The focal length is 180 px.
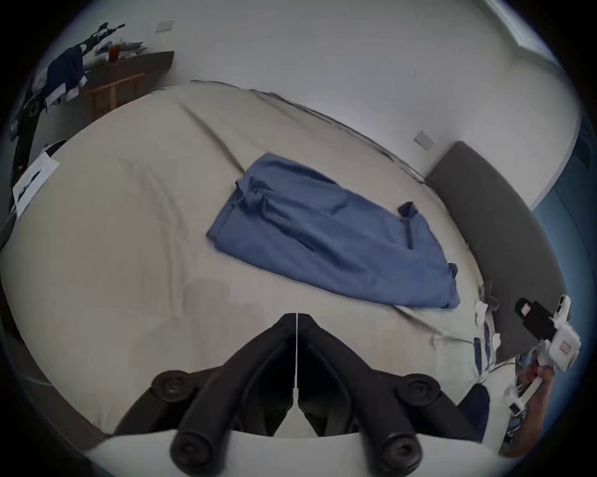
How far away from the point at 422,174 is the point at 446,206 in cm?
43.1

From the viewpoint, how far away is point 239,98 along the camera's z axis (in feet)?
2.193

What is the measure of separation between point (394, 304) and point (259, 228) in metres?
0.279

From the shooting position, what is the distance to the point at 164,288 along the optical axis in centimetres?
16.7

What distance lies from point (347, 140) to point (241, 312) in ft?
2.966

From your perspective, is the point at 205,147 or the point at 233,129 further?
the point at 233,129

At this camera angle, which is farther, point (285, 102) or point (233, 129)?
point (285, 102)

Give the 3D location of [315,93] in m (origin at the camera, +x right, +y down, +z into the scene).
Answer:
(0.109, -0.958, 0.903)

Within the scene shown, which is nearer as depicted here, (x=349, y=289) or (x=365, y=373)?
(x=365, y=373)

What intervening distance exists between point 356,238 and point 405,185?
671 mm

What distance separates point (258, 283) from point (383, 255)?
0.843 feet

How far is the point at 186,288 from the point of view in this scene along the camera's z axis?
0.179 metres

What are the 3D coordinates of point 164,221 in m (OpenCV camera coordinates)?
(-0.198, -0.026, 0.210)

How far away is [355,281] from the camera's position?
0.280 meters

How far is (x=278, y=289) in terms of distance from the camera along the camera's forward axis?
0.229m

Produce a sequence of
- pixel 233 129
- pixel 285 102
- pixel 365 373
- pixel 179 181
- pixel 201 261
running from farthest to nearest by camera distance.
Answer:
pixel 285 102 → pixel 233 129 → pixel 179 181 → pixel 201 261 → pixel 365 373

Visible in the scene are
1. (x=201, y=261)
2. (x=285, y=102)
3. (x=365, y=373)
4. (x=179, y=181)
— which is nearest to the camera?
(x=365, y=373)

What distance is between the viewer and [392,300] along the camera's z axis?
0.939 ft

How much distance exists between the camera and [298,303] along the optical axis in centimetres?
22.8

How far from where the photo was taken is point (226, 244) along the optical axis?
23.0cm

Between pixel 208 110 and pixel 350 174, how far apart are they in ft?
1.834

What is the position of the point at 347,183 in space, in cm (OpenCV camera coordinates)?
(14.0, -16.0, 47.9)

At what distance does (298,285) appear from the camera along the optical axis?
0.799 ft
